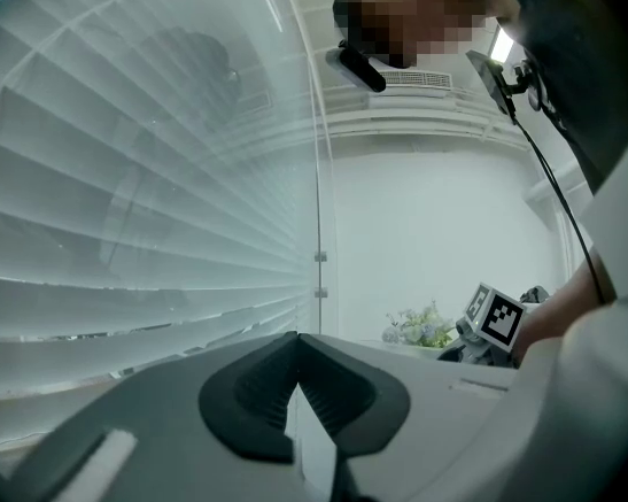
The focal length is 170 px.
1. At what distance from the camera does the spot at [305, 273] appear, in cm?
47.6 centimetres
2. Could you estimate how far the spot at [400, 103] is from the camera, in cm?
146.5 centimetres
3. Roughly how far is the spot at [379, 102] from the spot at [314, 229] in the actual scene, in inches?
75.1 inches
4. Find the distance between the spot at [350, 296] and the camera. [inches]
69.8 inches
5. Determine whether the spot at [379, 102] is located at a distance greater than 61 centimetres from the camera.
Yes
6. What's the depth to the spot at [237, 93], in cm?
17.7 centimetres
